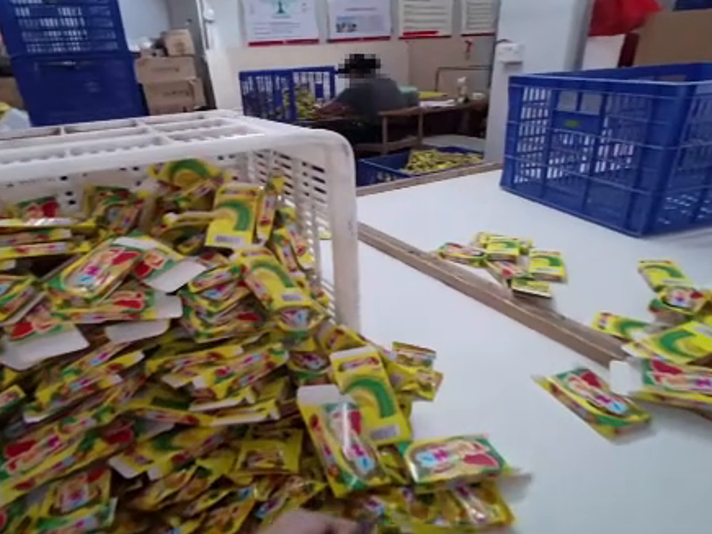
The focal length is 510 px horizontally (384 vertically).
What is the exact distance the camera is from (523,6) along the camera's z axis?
174.6 cm

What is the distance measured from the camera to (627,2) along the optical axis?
1.616m

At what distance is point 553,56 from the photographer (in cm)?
179.6

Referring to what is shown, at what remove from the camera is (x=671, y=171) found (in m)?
1.094

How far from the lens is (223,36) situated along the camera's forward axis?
14.685 feet

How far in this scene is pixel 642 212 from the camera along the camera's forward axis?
1.166 metres

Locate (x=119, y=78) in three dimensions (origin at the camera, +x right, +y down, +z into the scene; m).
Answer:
(-1.107, -1.159, 2.132)

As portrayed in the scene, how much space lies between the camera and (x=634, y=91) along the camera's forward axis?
40.62 inches

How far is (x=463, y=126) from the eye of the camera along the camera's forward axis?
453.1 cm

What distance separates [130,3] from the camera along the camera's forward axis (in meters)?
4.618
